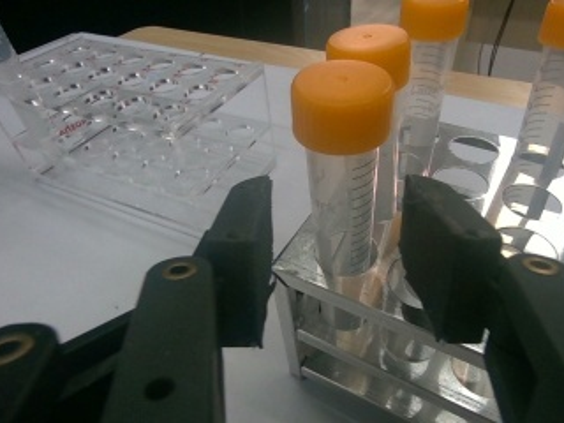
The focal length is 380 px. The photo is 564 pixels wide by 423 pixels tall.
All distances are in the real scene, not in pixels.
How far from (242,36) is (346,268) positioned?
4.549ft

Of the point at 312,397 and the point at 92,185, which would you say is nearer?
the point at 312,397

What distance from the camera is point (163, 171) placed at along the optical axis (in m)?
0.22

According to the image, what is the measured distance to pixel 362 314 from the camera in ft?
0.34

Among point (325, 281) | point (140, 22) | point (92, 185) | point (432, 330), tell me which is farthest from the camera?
point (140, 22)

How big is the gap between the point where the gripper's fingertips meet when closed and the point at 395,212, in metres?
0.02

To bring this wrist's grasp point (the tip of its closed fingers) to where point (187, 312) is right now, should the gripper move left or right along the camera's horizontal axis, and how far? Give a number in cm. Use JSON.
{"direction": "left", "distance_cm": 3.2}

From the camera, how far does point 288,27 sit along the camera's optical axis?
1.41 meters

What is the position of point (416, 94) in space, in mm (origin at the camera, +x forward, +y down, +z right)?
(134, -42, 49)

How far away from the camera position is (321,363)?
15.1 cm

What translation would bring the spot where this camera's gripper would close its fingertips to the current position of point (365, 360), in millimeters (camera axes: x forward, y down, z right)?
(12, 42, 10)

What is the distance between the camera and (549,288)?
62mm

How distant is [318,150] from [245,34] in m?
1.41

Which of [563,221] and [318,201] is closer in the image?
[318,201]

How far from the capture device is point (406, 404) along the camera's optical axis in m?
0.14

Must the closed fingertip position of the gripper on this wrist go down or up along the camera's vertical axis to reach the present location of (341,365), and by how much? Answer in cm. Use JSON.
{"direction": "down", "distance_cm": 5.4}

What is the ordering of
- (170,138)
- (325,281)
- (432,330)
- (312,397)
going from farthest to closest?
(170,138), (312,397), (325,281), (432,330)

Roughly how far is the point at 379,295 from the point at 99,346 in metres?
0.07

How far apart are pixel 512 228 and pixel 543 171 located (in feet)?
0.11

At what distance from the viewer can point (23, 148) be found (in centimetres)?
26.5

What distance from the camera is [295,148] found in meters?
0.29

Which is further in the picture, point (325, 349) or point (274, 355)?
point (274, 355)

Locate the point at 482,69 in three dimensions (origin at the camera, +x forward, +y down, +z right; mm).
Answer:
(1341, -518, 729)

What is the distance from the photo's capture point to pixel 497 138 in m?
0.15

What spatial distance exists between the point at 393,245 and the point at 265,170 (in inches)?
6.52

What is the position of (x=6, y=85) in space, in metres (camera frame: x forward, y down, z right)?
(0.230, -0.072, -0.157)
